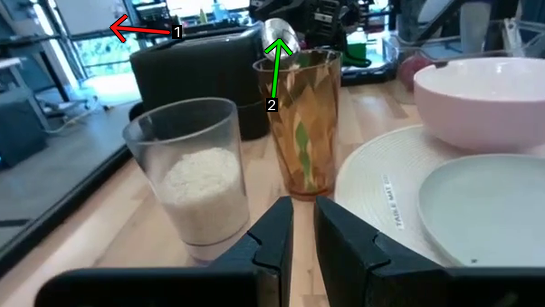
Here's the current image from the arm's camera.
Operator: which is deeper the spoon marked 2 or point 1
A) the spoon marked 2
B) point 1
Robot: B
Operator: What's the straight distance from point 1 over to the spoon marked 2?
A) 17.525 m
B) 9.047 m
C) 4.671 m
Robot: C
